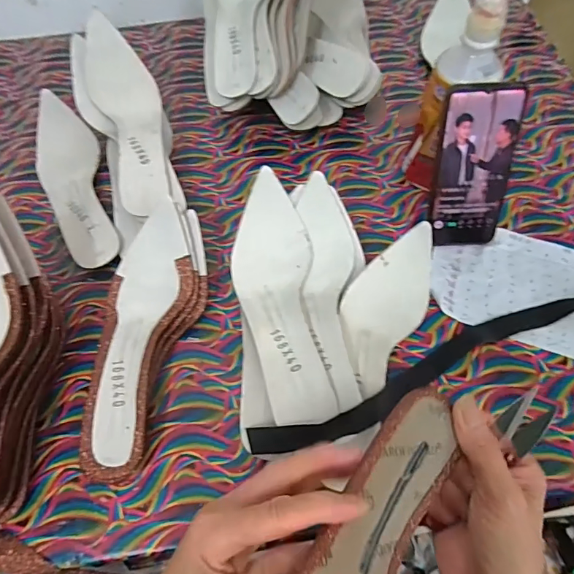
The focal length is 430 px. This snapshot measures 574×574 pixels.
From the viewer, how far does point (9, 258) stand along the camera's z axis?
1.206 ft

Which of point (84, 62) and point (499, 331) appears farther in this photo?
point (84, 62)

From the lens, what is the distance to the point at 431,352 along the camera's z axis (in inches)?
16.92

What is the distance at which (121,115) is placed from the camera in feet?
1.722

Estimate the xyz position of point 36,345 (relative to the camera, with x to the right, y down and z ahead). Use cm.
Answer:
(-22.2, 5.2, 38.5)

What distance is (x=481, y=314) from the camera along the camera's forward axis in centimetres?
45.0

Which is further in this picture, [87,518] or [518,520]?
[87,518]

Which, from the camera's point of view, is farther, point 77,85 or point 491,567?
point 77,85

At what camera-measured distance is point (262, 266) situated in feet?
1.400

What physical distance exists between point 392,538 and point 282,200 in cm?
30.7

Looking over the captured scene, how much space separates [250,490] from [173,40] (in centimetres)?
71.3

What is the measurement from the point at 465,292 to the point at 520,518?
251 millimetres

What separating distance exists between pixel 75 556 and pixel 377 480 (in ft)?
0.871

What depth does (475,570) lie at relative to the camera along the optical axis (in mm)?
254

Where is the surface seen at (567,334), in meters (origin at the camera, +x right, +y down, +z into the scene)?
(0.282, 0.048, 0.435)

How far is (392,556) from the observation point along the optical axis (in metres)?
0.238

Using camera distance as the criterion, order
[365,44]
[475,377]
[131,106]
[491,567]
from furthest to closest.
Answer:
[365,44]
[131,106]
[475,377]
[491,567]

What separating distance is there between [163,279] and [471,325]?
0.316 metres

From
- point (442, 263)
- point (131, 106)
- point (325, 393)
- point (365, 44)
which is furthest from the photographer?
point (365, 44)

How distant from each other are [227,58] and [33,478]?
0.497 metres

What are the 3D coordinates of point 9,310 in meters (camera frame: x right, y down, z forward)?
(-0.229, 0.019, 0.358)

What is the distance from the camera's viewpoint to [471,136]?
0.425m

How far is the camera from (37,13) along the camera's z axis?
2.334ft
